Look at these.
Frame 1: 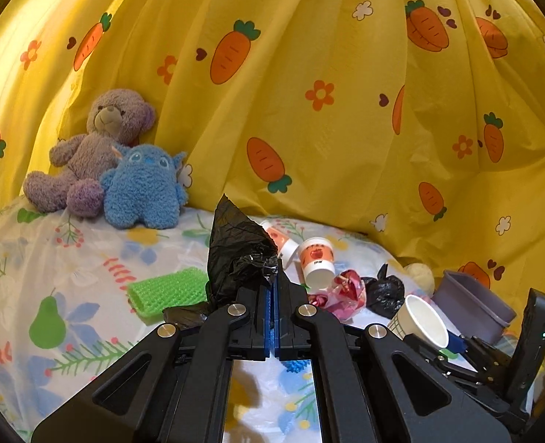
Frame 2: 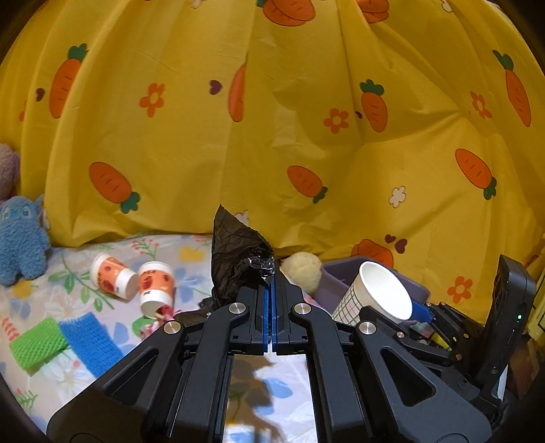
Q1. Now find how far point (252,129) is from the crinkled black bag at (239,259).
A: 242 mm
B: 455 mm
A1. B

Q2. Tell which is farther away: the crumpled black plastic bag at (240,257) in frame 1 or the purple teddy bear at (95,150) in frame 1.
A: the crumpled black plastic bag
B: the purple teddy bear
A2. B

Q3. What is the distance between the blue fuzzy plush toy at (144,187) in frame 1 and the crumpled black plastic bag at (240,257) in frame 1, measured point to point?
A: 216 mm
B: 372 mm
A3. B

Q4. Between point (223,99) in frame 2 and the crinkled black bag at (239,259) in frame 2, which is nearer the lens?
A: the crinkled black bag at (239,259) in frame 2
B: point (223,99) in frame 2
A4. A

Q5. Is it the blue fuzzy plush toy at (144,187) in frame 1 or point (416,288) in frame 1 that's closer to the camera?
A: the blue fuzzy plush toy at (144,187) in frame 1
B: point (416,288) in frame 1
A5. A

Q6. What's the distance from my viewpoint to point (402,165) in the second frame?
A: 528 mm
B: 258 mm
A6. A

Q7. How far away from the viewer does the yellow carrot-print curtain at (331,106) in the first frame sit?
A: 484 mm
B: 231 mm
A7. A

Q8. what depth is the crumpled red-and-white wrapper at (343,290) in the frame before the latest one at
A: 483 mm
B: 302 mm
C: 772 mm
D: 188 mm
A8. B

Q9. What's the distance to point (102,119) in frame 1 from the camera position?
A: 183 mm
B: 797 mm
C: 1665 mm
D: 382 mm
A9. D

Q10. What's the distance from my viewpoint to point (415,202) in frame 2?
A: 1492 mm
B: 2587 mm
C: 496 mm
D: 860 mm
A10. C

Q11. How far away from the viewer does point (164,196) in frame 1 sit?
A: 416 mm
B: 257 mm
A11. A

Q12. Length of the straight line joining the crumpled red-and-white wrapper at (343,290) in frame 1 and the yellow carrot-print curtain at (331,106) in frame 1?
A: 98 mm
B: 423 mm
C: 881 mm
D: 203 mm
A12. B

